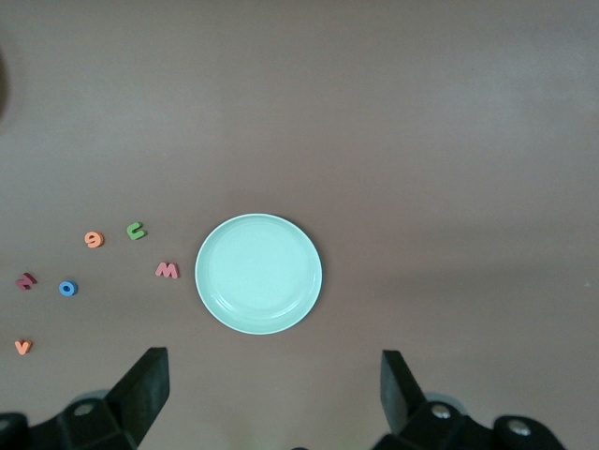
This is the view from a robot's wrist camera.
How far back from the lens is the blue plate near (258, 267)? Roughly 584 millimeters
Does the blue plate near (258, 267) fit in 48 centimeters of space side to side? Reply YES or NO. YES
